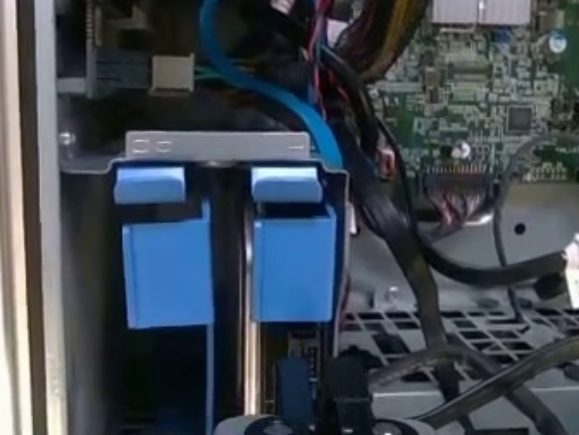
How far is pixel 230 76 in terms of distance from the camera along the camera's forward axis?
0.220 metres

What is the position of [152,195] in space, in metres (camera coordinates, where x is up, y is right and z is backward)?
(0.005, -0.032, -0.159)

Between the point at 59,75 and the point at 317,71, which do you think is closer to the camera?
the point at 59,75

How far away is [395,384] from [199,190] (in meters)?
0.120

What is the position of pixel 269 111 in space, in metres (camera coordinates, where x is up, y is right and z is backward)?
(0.034, -0.007, -0.218)

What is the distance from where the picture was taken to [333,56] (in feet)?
0.714

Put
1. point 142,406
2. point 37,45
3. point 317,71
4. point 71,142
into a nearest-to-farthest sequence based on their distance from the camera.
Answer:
point 37,45
point 71,142
point 317,71
point 142,406

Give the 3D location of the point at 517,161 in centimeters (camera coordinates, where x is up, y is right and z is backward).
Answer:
(2.6, 10.4, -31.3)

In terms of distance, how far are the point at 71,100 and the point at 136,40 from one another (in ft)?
0.143

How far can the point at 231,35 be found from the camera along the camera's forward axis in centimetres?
23.6

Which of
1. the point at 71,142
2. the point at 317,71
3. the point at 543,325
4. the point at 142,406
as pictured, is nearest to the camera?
the point at 71,142

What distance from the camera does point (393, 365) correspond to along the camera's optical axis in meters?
0.257

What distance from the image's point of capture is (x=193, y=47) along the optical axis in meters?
0.230

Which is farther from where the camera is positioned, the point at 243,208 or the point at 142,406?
the point at 142,406

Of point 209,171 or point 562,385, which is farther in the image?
point 562,385

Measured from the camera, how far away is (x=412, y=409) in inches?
9.68

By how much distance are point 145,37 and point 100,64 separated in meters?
0.041

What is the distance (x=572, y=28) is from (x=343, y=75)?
14.6cm

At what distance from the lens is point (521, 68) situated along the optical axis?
306mm

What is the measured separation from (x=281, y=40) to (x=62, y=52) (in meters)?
0.082

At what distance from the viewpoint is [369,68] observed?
0.235 metres

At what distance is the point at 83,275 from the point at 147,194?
0.039 meters

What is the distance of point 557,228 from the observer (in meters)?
0.337
